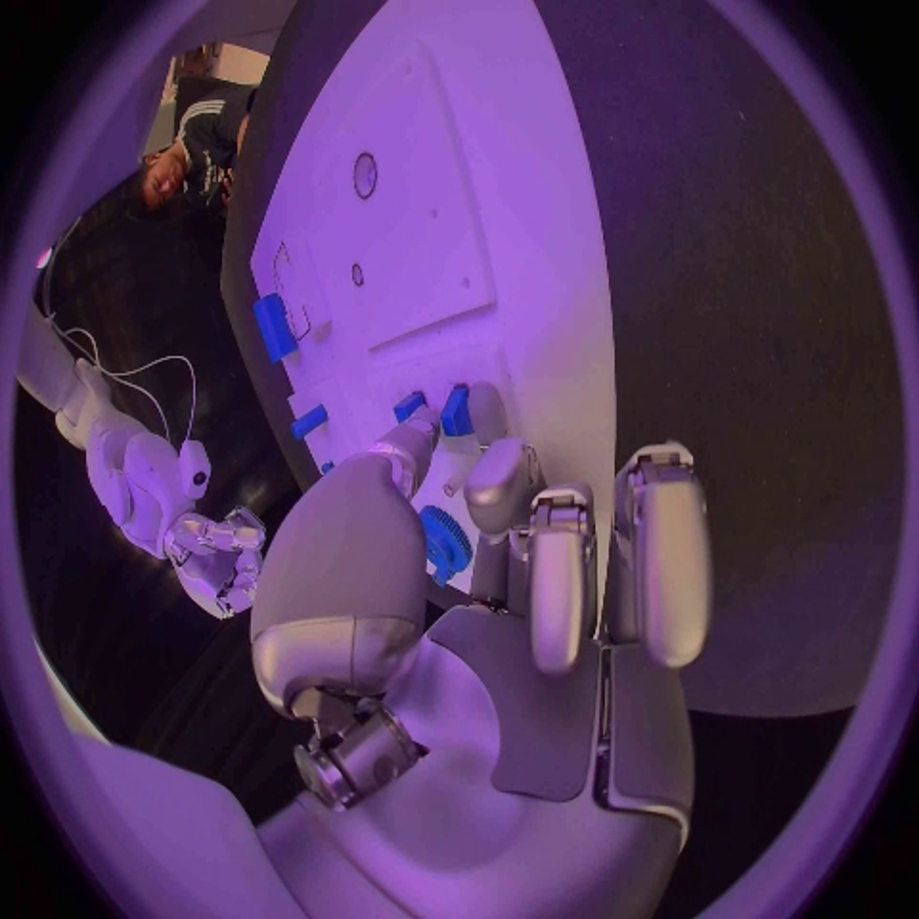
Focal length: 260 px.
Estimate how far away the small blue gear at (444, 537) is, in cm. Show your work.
Real span ~ 5.7 cm
Endpoints: (437, 509), (455, 573)
Apparent span = sqrt((455 - 437)**2 + (573 - 509)**2) = 66 px
Distance = focal length * real span / apparent span = 260 * 5.7 / 66 = 22.5 cm
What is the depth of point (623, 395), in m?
0.104
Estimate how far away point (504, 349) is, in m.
0.126
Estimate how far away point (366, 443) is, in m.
0.251
